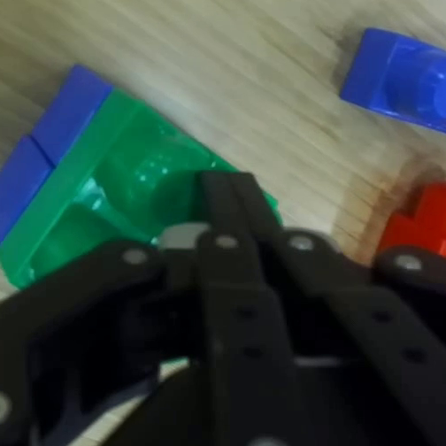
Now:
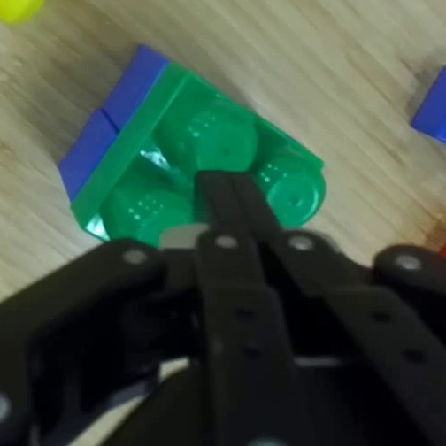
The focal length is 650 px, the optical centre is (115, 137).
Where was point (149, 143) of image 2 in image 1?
moved
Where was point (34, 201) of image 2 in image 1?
out of view
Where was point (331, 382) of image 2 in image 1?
on the gripper
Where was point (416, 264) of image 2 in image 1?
on the gripper
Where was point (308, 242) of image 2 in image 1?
on the gripper
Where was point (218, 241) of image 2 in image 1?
on the gripper
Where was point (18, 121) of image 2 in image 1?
out of view
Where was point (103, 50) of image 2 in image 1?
out of view
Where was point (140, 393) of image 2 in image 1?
on the gripper
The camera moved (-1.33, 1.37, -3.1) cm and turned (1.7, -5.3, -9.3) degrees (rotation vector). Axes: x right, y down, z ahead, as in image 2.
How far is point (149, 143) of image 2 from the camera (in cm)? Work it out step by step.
Match in image 1: it moved, so can't triangulate
Estimated depth ≈ 21.1 cm
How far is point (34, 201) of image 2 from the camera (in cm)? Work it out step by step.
Match in image 1: out of view, so can't triangulate
Estimated depth ≈ 27.6 cm
